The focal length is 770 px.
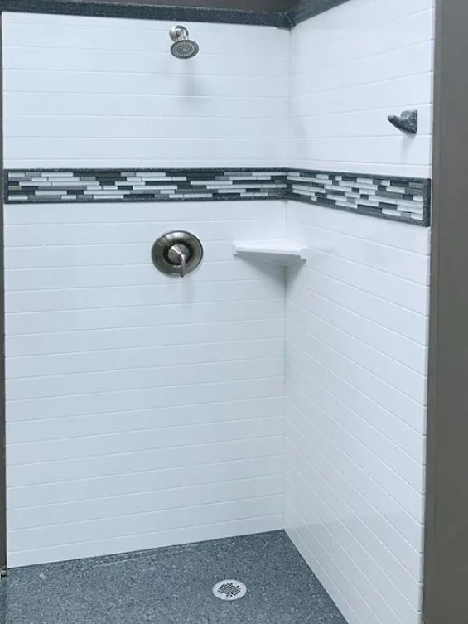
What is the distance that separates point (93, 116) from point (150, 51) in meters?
0.27

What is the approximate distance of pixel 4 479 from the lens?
2469 mm

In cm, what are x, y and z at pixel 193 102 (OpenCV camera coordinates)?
(-13, -67, 247)

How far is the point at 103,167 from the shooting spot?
243 cm

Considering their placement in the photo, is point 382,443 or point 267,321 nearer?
point 382,443

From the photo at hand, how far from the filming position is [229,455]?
267cm

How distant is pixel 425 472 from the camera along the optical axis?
5.83 ft

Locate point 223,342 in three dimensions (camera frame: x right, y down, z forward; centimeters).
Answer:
(-4, 10, 262)

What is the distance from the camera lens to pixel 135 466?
259 cm

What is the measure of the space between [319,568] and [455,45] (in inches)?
63.4

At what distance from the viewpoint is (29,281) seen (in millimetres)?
2411

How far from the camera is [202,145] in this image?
2498 millimetres

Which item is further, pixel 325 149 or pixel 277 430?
pixel 277 430

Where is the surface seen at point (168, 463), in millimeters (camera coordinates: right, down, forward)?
(-224, 518, 2622)

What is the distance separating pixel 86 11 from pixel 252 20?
0.53 meters

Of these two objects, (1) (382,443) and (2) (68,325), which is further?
(2) (68,325)

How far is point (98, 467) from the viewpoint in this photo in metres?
2.56

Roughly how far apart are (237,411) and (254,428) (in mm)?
91

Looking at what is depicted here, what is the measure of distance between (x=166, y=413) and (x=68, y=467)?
14.4 inches

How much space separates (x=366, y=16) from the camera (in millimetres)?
1964

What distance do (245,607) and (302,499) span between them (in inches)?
16.5
